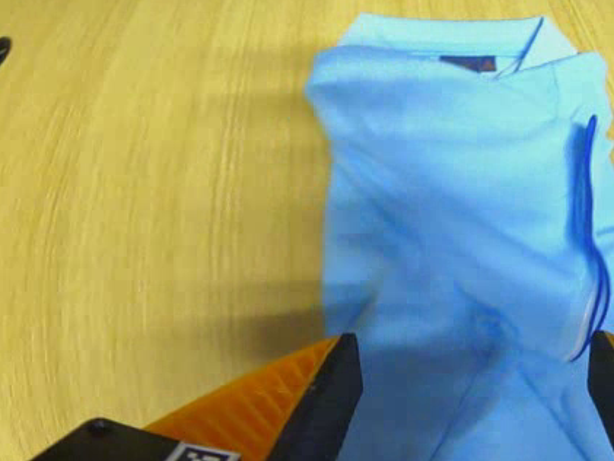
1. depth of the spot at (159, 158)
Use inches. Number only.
12.1
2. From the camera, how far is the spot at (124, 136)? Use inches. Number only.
12.6
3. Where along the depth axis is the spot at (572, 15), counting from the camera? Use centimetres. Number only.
30.5
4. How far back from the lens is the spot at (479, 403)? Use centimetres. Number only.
20.4
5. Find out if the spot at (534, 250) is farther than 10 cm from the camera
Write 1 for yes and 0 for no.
1
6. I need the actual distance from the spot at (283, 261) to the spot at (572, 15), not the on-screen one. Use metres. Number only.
0.323
